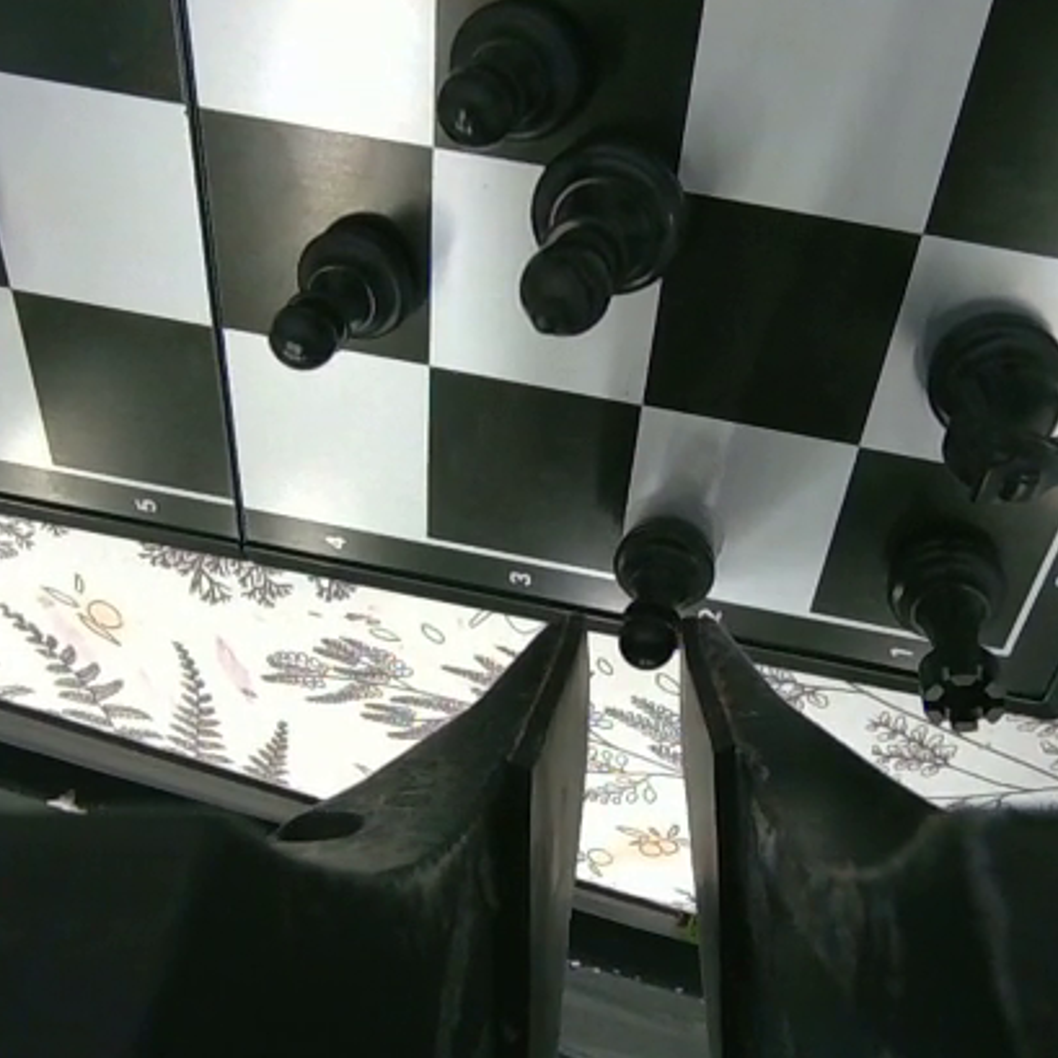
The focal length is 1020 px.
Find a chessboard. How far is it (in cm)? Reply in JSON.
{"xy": [924, 102], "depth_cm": 11.8}
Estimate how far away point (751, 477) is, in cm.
15.1
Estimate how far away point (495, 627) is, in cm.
19.7
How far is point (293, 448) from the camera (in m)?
0.160
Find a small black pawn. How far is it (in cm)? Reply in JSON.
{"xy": [355, 272], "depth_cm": 13.3}
